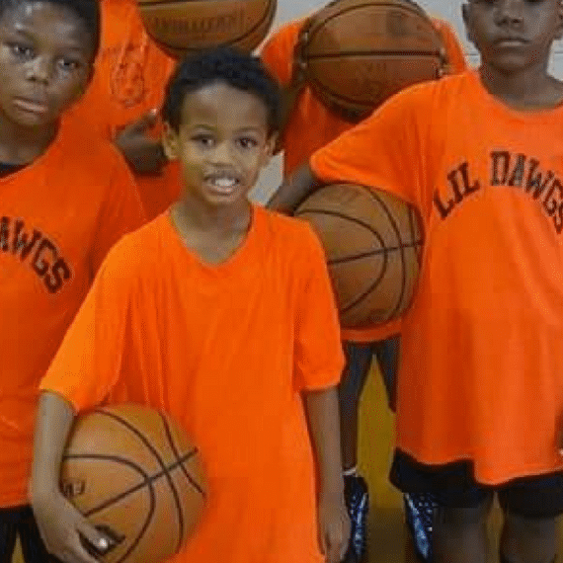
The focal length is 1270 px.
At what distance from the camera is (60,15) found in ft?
6.59

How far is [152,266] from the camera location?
191 cm

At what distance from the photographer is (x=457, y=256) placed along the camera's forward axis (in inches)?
83.3

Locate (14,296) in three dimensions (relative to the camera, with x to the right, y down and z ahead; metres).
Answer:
(-0.43, 0.02, 2.05)

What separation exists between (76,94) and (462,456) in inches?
35.2

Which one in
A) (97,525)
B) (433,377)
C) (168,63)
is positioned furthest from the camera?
(168,63)

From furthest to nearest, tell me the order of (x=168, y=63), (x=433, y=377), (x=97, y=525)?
(x=168, y=63)
(x=433, y=377)
(x=97, y=525)

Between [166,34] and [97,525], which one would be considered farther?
[166,34]

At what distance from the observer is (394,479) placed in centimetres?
235

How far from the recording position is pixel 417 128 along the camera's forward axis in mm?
2151

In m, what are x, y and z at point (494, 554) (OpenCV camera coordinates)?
(0.50, 0.64, 2.95)

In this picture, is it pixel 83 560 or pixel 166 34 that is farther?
pixel 166 34

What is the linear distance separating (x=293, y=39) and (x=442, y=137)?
23.6 inches

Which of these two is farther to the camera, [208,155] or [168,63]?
[168,63]

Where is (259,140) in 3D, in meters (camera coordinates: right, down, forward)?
(-0.03, -0.21, 1.93)

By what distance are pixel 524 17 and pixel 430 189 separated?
1.05 ft

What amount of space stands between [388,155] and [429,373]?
38 centimetres

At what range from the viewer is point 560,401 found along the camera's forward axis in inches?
85.1

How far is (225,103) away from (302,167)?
408mm

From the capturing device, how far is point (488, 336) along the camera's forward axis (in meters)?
2.12

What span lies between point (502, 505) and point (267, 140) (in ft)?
2.74

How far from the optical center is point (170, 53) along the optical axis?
2413 mm

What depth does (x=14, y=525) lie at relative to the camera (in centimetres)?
220
